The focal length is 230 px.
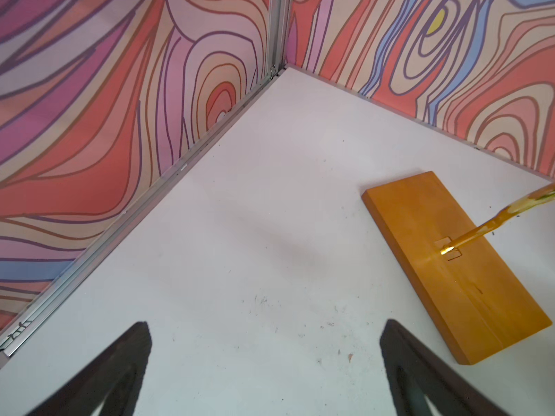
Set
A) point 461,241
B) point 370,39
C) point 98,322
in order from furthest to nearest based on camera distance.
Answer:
point 370,39
point 461,241
point 98,322

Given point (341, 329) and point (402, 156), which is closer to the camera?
point (341, 329)

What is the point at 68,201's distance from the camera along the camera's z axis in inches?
10.62

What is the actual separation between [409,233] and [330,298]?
0.134 m

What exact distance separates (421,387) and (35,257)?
385 millimetres

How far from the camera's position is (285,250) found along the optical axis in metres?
0.313

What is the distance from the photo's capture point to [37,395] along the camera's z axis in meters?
0.213

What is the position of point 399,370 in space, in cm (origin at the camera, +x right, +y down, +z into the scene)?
(4.3, 5.4, 8.7)

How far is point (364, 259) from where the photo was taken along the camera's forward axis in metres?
0.320

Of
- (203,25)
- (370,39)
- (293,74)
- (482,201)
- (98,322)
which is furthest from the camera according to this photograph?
(293,74)

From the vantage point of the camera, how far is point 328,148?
1.338ft

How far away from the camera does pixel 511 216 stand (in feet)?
0.750

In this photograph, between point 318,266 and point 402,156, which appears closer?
point 318,266

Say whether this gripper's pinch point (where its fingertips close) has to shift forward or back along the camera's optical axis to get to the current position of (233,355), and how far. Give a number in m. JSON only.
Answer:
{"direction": "forward", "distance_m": 0.157}

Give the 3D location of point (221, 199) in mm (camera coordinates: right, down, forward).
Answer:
(-84, -11, 338)

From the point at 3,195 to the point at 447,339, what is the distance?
48.9 centimetres

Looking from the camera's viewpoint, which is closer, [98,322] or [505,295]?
[98,322]

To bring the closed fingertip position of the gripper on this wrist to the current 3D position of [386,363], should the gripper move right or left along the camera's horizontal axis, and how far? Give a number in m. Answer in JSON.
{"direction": "right", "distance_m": 0.050}

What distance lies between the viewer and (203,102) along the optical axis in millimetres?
402

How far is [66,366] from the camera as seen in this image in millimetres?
227

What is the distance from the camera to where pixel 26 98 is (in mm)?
195

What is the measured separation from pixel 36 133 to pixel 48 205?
80 millimetres

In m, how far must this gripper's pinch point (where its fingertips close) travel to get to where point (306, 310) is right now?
0.202

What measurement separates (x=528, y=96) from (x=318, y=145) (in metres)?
0.333

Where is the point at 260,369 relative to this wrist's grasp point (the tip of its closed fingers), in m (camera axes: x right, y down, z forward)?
(-0.012, 0.110, 0.154)

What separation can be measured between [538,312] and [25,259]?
0.600 meters

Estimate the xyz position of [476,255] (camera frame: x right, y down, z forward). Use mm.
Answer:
(254, 57, 319)
